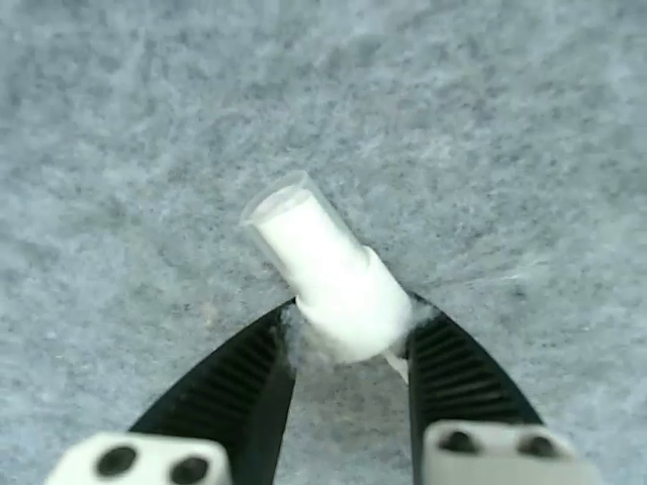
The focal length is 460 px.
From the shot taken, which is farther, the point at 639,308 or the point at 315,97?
the point at 639,308

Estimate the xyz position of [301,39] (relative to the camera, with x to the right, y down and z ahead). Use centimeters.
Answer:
(-0.4, -3.9, 8.9)

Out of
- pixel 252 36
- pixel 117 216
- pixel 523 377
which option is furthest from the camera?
pixel 523 377

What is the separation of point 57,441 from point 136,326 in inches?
3.06

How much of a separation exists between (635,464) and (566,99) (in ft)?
0.48

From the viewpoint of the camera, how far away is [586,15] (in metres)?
0.08

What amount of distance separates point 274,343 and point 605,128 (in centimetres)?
8.8

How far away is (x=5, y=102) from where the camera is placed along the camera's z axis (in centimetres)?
9.8

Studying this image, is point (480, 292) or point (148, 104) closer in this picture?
point (148, 104)

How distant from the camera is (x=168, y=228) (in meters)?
0.12

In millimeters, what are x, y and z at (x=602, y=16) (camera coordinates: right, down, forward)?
(51, -42, 84)

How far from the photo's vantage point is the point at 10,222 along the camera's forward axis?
11.6 centimetres

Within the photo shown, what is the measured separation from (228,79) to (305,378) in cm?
9.4

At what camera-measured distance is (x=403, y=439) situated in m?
0.16

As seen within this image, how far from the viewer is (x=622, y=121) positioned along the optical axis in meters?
0.10

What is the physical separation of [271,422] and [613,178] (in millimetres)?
94

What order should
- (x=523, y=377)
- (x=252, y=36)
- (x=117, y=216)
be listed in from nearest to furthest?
(x=252, y=36), (x=117, y=216), (x=523, y=377)

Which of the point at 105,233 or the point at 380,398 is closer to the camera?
the point at 105,233

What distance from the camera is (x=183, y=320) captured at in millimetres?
133

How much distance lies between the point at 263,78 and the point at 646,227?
3.77 inches

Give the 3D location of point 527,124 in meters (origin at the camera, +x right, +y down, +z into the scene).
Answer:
(0.043, -0.025, 0.096)

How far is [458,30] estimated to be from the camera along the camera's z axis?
87mm

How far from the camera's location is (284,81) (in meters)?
0.09
